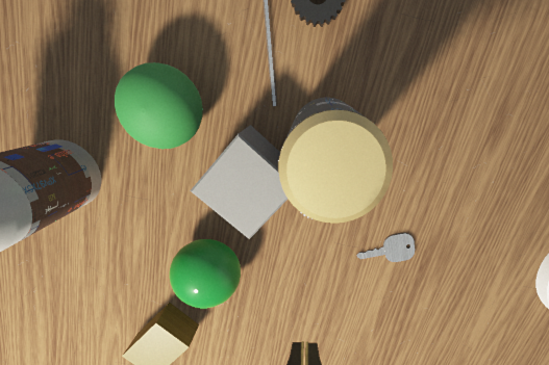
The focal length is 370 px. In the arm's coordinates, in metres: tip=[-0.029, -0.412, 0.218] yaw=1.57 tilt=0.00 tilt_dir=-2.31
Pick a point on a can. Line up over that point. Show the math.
Can: at (334, 162)
Going straight down, the gripper lands at: (308, 211)
Gap right in the picture ≈ 0.012 m
Gap up in the picture ≈ 0.070 m
Picture right, in the arm's axes = (cos(yaw), sin(yaw)) = (cos(1.57), sin(1.57)) = (0.001, 1.000)
Picture up, in the arm's axes = (-sin(yaw), cos(yaw)) = (-1.000, 0.001)
Move = gap right * picture right + gap up * picture up = 0.012 * (0.001, 1.000) + 0.070 * (-1.000, 0.001) = (-0.070, 0.012) m
New position = tip + move = (-0.029, -0.412) + (-0.070, 0.012) = (-0.099, -0.400) m
Distance to move = sqrt((-0.070)^2 + 0.012^2) = 0.071 m
Lined up before moving (within 0.02 m)? 0.071 >= 0.02, so no
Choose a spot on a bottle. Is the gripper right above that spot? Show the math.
Bottle: at (31, 190)
Going straight down, the gripper lands at: (308, 211)
Gap right in the picture ≈ -0.172 m
Gap up in the picture ≈ 0.036 m
Picture right, in the arm's axes = (cos(yaw), sin(yaw)) = (cos(1.57), sin(1.57)) = (0.001, 1.000)
Picture up, in the arm's axes = (-sin(yaw), cos(yaw)) = (-1.000, 0.001)
Move = gap right * picture right + gap up * picture up = -0.172 * (0.001, 1.000) + 0.036 * (-1.000, 0.001) = (-0.036, -0.172) m
New position = tip + move = (-0.029, -0.412) + (-0.036, -0.172) = (-0.065, -0.584) m
Distance to move = sqrt((-0.036)^2 + (-0.172)^2) = 0.176 m
Lined up (within 0.02 m)? 0.176 >= 0.02, so no
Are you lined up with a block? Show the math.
Block: at (244, 182)
Going straight down, the gripper lands at: (308, 211)
Gap right in the picture ≈ -0.044 m
Gap up in the picture ≈ 0.038 m
Picture right, in the arm's axes = (cos(yaw), sin(yaw)) = (cos(1.57), sin(1.57)) = (0.001, 1.000)
Picture up, in the arm's axes = (-sin(yaw), cos(yaw)) = (-1.000, 0.001)
Move = gap right * picture right + gap up * picture up = -0.044 * (0.001, 1.000) + 0.038 * (-1.000, 0.001) = (-0.038, -0.044) m
New position = tip + move = (-0.029, -0.412) + (-0.038, -0.044) = (-0.067, -0.456) m
Distance to move = sqrt((-0.038)^2 + (-0.044)^2) = 0.058 m
Lined up (within 0.02 m)? 0.058 >= 0.02, so no
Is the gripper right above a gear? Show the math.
Gear: at (318, 10)
Going straight down, the gripper lands at: (308, 211)
Gap right in the picture ≈ 0.004 m
Gap up in the picture ≈ 0.147 m
Picture right, in the arm's axes = (cos(yaw), sin(yaw)) = (cos(1.57), sin(1.57)) = (0.001, 1.000)
Picture up, in the arm's axes = (-sin(yaw), cos(yaw)) = (-1.000, 0.001)
Move = gap right * picture right + gap up * picture up = 0.004 * (0.001, 1.000) + 0.147 * (-1.000, 0.001) = (-0.147, 0.004) m
New position = tip + move = (-0.029, -0.412) + (-0.147, 0.004) = (-0.176, -0.408) m
Distance to move = sqrt((-0.147)^2 + 0.004^2) = 0.147 m
Lined up (within 0.02 m)? 0.147 >= 0.02, so no
